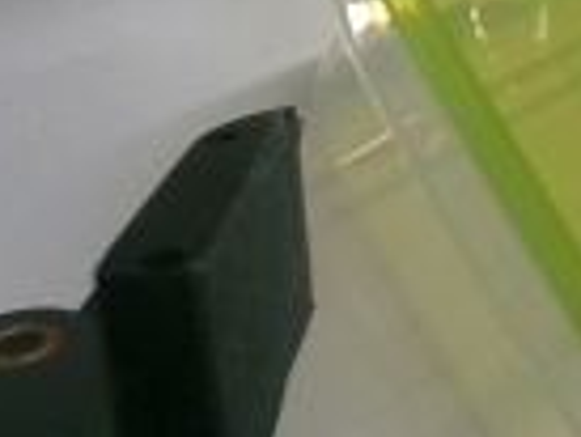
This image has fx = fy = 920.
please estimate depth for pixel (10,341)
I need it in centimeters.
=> Approximately 8 cm
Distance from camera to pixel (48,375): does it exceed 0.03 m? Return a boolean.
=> True
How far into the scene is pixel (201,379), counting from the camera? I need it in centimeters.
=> Approximately 8 cm
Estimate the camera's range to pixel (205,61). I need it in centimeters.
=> Approximately 15 cm
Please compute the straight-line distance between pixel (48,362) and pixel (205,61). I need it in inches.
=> Approximately 3 in
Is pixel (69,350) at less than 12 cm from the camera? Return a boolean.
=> True
